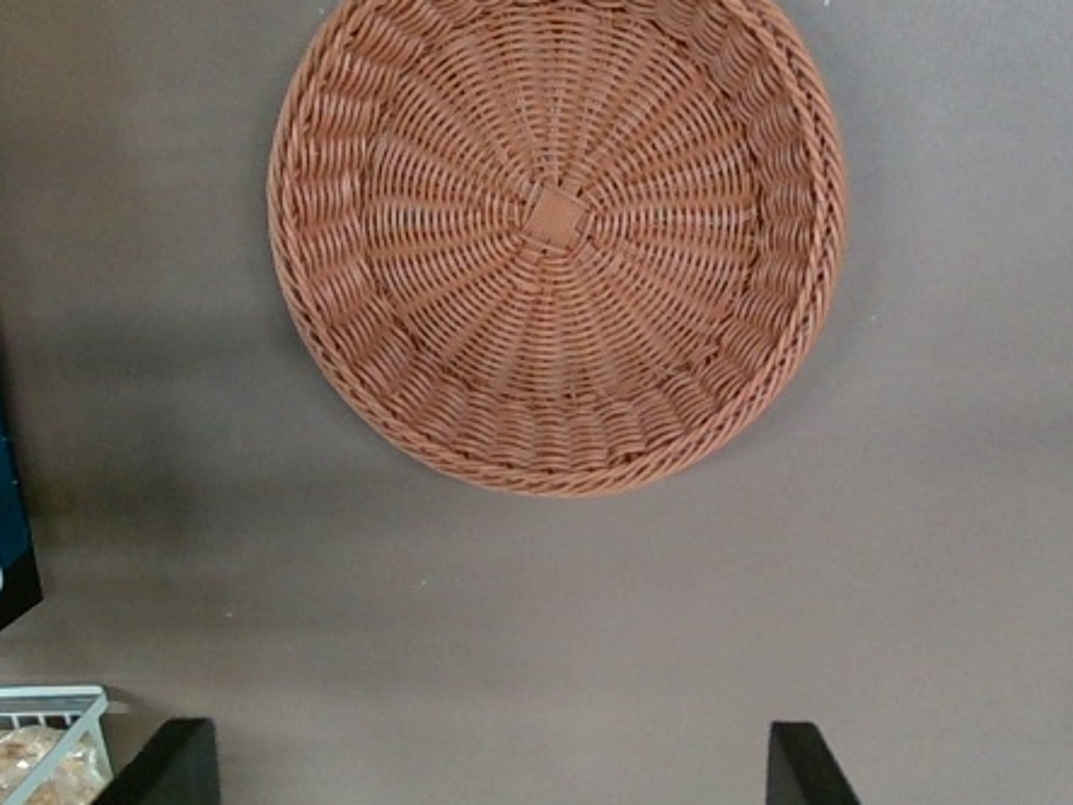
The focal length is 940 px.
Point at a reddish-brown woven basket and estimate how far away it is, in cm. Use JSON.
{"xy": [554, 180], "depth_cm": 50.5}
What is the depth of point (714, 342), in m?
0.53
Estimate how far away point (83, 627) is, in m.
0.63
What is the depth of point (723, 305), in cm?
52.0
